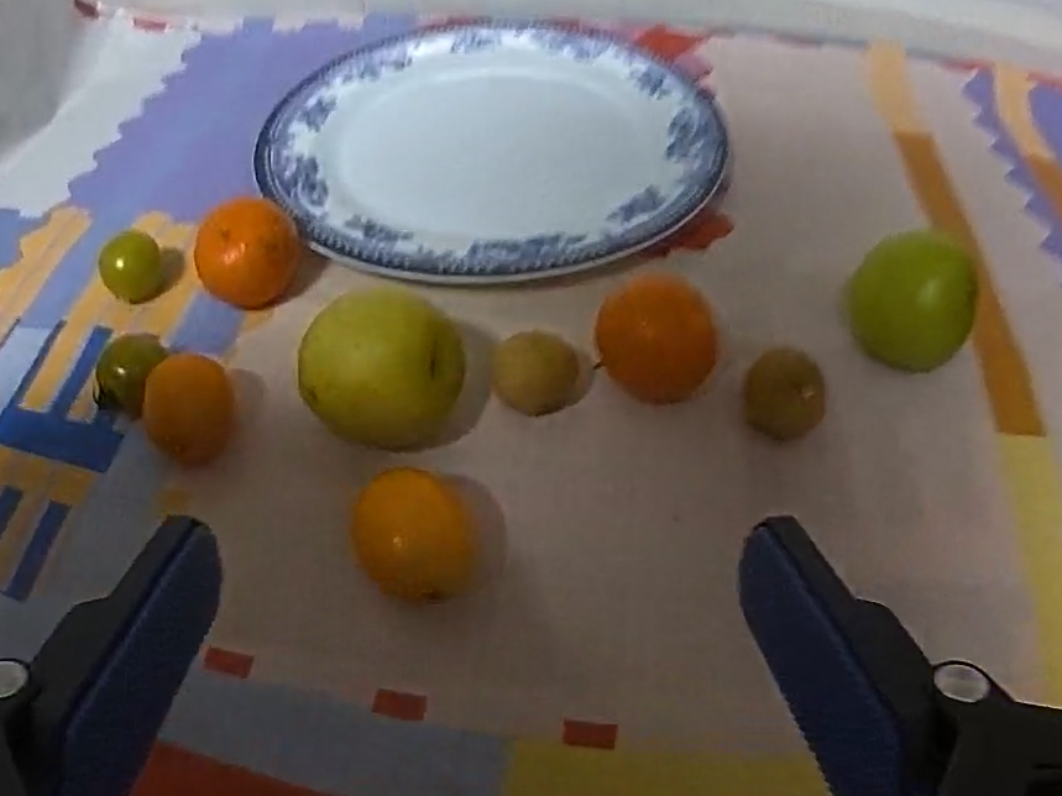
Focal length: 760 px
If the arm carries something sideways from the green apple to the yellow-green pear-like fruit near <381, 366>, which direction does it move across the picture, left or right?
left
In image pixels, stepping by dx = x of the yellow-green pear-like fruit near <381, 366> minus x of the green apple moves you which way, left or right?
left
